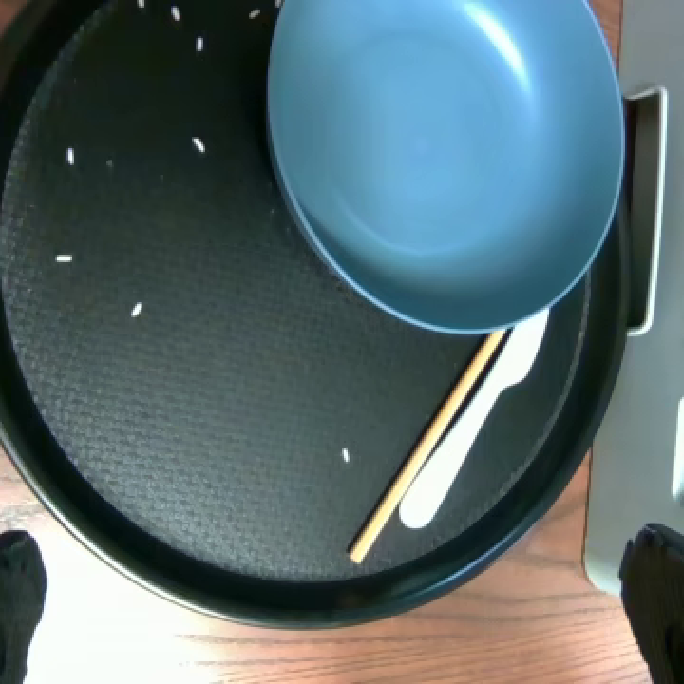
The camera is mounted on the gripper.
> Would the hand remain short of the round tray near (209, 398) following a 300 mm forward move along its axis?
No.
> So is the chopstick left of the fingers, or right of them?
Right.
> Checking alignment with the round tray: does the arm go left or right?
Left.
> In gripper-forward terms, how far away is the chopstick from the tips?
203 mm.
